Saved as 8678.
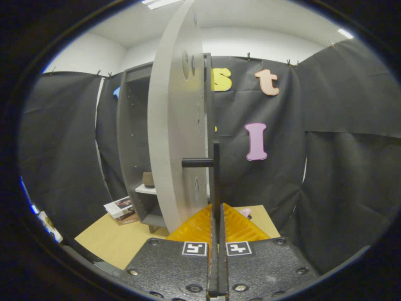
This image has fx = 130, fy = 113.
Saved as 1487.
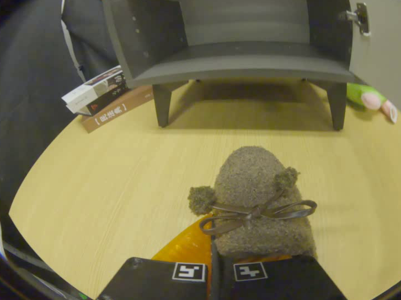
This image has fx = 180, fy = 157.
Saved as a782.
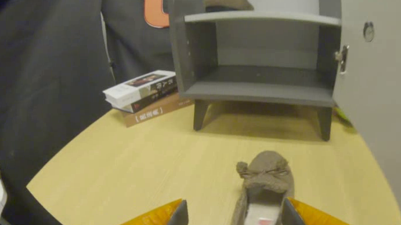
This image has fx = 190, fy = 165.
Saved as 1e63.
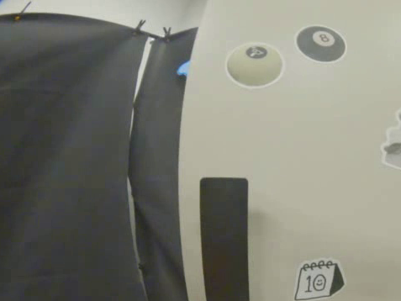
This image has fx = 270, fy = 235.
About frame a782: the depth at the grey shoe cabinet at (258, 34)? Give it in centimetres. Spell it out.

Fifty-six centimetres.

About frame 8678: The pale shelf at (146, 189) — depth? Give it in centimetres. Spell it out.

Fifty-five centimetres.

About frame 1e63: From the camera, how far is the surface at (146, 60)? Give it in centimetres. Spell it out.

One hundred twelve centimetres.

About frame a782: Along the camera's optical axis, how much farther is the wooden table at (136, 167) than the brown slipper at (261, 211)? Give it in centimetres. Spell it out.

Eighteen centimetres.

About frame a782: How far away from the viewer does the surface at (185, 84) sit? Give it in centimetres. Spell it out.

Forty-four centimetres.

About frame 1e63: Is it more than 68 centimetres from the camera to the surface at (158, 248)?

Yes.

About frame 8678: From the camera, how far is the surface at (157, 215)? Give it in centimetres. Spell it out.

Sixty-two centimetres.

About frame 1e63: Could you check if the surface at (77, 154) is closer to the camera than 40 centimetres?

No.

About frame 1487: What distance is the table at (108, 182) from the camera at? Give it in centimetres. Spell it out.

Twenty-seven centimetres.

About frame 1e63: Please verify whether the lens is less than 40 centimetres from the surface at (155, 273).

No.

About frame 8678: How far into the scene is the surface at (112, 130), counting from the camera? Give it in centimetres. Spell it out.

Ninety-two centimetres.

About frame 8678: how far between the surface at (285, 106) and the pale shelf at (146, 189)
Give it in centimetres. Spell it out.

One hundred ten centimetres.

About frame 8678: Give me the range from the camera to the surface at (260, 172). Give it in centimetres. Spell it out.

Ninety-three centimetres.

